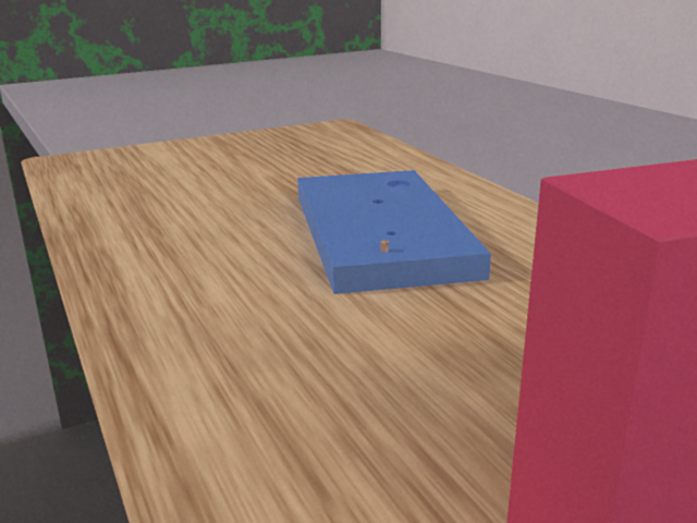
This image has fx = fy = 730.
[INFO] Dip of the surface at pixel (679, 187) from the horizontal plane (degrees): 0
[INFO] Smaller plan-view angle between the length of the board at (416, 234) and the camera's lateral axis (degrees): 80
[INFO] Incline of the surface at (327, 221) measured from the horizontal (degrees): 0
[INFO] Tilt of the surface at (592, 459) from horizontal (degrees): 90
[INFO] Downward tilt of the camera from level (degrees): 24
